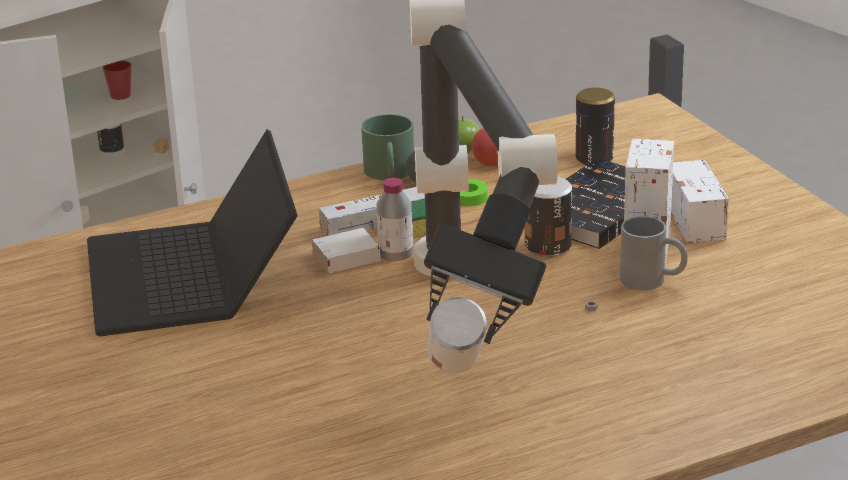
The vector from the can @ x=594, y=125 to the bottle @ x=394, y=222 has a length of 0.46 m.
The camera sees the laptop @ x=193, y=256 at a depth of 2.78 m.
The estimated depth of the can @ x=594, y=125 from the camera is 3.01 m.
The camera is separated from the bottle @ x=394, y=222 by 2.74 m.
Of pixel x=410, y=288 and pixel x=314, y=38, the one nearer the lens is pixel x=410, y=288.
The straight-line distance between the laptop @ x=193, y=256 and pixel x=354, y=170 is 0.40 m.
